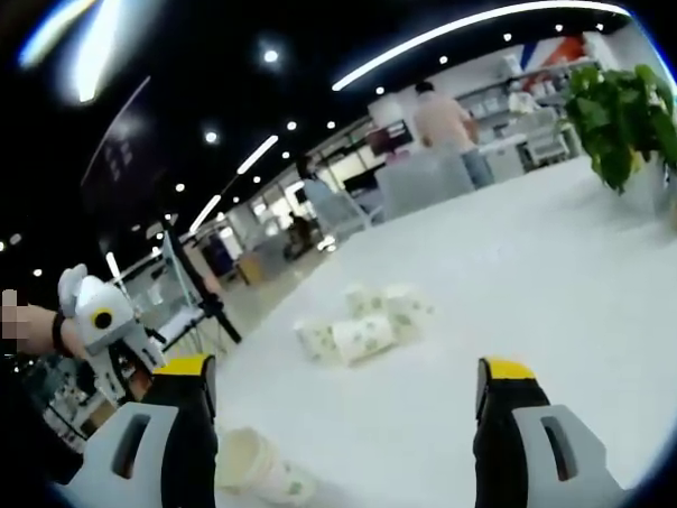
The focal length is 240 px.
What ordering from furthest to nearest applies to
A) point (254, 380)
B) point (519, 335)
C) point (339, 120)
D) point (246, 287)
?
point (246, 287) > point (339, 120) > point (254, 380) > point (519, 335)

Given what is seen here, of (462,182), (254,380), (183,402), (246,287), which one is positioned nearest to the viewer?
(183,402)

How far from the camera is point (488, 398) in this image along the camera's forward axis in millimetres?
65

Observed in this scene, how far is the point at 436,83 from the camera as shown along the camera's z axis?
3.795 metres

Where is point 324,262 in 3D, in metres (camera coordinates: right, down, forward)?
(-0.060, 0.039, 1.033)

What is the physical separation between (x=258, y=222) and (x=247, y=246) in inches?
23.28

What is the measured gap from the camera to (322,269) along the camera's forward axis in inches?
37.21

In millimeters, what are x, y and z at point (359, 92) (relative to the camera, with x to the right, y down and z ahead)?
(402, -3293, 4041)

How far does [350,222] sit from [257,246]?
3.378m

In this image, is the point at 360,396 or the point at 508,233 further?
the point at 508,233

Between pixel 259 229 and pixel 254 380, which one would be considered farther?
pixel 259 229

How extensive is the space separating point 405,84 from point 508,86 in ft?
7.583

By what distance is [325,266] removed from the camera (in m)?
0.979

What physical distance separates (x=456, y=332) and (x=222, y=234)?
216.55 inches

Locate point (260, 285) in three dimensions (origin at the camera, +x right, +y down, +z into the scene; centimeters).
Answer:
(-171.2, 68.7, 501.8)

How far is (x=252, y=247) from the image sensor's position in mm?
5123

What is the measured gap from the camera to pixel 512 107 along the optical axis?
2.512 m

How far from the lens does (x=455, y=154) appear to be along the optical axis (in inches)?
35.77

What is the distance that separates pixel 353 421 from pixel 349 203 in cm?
202.7

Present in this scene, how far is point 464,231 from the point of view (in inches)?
22.87

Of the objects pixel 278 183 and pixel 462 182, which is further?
pixel 278 183

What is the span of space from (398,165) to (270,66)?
8.775 ft

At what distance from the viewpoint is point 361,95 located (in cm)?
422.0
